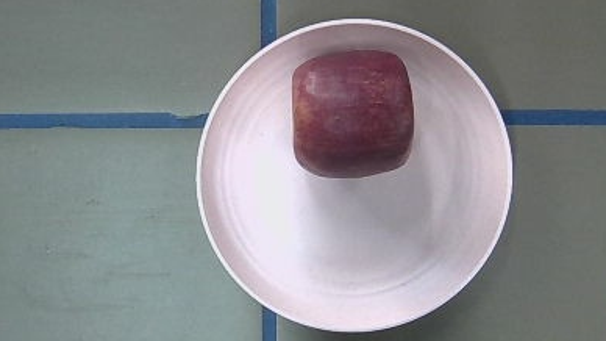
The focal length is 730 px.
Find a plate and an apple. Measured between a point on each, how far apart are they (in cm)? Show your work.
Plate: pixel (350, 265), depth ≈ 48.6 cm
Apple: pixel (350, 113), depth ≈ 39.5 cm
Offset across the image ≈ 9.1 cm
Depth offset = 48.6 - 39.5 = 9.1 cm
Straight-line distance = sqrt(offset across the image^2 + depth offset^2) = sqrt(9.1^2 + 9.1^2) = 12.9 cm
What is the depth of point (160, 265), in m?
0.494
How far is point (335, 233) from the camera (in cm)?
48.3
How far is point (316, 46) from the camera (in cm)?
45.0
